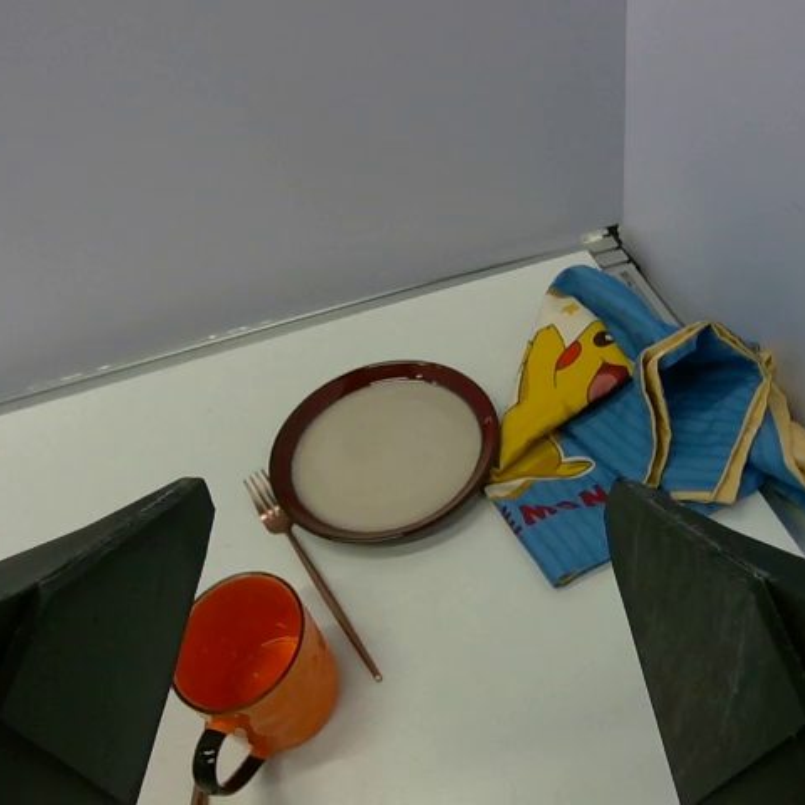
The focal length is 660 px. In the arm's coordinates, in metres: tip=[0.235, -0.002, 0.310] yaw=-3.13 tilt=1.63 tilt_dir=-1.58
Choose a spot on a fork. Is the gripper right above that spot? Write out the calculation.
Fork: at (314, 569)
Going straight down, the gripper lands: below the image
Error right in the image ≈ -0.142 m
Error up in the image ≈ 0.176 m
Image right, in the arm's axes = (cos(yaw), sin(yaw)) = (cos(-3.13), sin(-3.13)) = (-1.000, -0.012)
Image up, in the arm's axes = (-sin(yaw), cos(yaw)) = (0.012, -1.000)
Move = error right × image right + error up × image up = -0.142 × (-1.000, -0.012) + 0.176 × (0.012, -1.000) = (0.144, -0.174) m
Goal = tip + move = (0.235, -0.002) + (0.144, -0.174) = (0.379, -0.176) m
Length of the move = √(0.144² + (-0.174)²) = 0.226 m
Lined up (within 0.02 m)? 0.226 ≥ 0.02, so no
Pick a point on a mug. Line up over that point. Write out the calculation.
Mug: at (257, 661)
Going straight down, the gripper lands: below the image
Error right in the image ≈ -0.173 m
Error up in the image ≈ 0.101 m
Image right, in the arm's axes = (cos(yaw), sin(yaw)) = (cos(-3.13), sin(-3.13)) = (-1.000, -0.012)
Image up, in the arm's axes = (-sin(yaw), cos(yaw)) = (0.012, -1.000)
Move = error right × image right + error up × image up = -0.173 × (-1.000, -0.012) + 0.101 × (0.012, -1.000) = (0.174, -0.099) m
Goal = tip + move = (0.235, -0.002) + (0.174, -0.099) = (0.409, -0.101) m
Length of the move = √(0.174² + (-0.099)²) = 0.200 m
Lined up to begin with (within 0.02 m)? 0.200 ≥ 0.02, so no
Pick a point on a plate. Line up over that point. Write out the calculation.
Plate: at (388, 450)
Going straight down, the gripper lands: below the image
Error right in the image ≈ -0.086 m
Error up in the image ≈ 0.289 m
Image right, in the arm's axes = (cos(yaw), sin(yaw)) = (cos(-3.13), sin(-3.13)) = (-1.000, -0.012)
Image up, in the arm's axes = (-sin(yaw), cos(yaw)) = (0.012, -1.000)
Move = error right × image right + error up × image up = -0.086 × (-1.000, -0.012) + 0.289 × (0.012, -1.000) = (0.089, -0.288) m
Goal = tip + move = (0.235, -0.002) + (0.089, -0.288) = (0.324, -0.290) m
Length of the move = √(0.089² + (-0.288)²) = 0.301 m
Lined up to begin with (within 0.02 m)? 0.301 ≥ 0.02, so no
